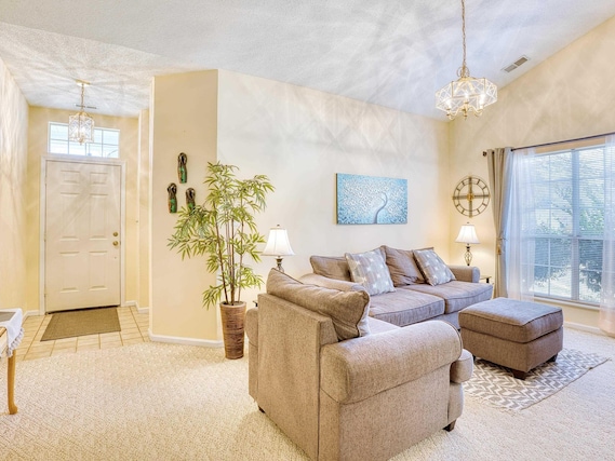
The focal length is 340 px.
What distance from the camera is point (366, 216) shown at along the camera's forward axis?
443cm

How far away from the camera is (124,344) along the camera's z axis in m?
3.37

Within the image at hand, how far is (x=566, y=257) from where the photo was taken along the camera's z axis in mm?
4223

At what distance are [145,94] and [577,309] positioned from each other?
5694 millimetres

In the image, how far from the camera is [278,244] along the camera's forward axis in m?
3.20

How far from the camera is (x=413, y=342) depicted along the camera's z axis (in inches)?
69.6

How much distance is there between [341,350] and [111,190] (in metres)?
4.42

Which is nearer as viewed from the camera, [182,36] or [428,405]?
[428,405]

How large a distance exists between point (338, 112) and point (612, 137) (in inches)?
116

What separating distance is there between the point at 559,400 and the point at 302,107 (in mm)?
3518

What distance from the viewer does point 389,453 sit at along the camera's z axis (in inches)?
68.6

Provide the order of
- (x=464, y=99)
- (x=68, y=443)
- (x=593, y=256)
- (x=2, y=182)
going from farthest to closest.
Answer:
(x=593, y=256) > (x=2, y=182) > (x=464, y=99) > (x=68, y=443)

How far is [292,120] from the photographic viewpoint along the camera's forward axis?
3838 millimetres

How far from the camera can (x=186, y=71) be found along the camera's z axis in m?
3.36

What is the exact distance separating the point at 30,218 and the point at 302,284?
4.20m

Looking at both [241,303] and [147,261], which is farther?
[147,261]

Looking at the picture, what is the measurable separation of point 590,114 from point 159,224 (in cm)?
489

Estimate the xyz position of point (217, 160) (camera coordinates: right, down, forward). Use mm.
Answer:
(-900, -700, 3345)

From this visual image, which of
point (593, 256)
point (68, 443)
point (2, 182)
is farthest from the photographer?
point (593, 256)

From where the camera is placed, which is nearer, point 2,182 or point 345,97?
point 2,182

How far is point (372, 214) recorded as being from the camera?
4.48 meters

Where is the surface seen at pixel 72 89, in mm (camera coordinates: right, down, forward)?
(-2659, -1602, 3727)

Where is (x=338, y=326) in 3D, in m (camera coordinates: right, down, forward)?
(0.15, 0.47, 1.67)
